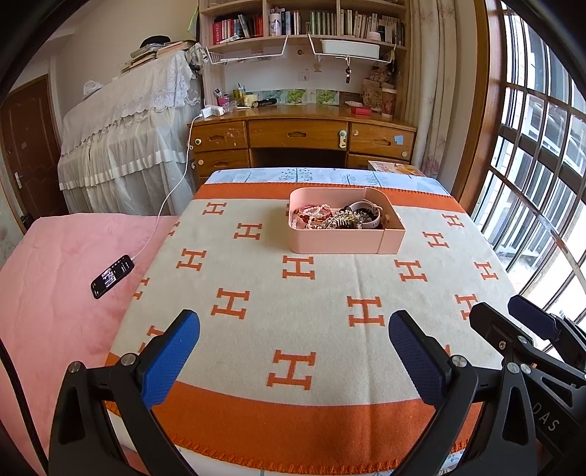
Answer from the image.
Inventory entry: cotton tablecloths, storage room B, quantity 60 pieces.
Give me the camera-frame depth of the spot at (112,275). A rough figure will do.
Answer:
It's 0.49 m away.
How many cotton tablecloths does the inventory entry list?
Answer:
The entry lists 60 pieces.
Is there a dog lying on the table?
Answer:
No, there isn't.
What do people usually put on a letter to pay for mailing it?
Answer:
A postage stamp
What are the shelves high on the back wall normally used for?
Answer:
They are normally used for storing books and other items.
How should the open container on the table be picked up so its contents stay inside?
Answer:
Hold it by both sides and keep it level while lifting.
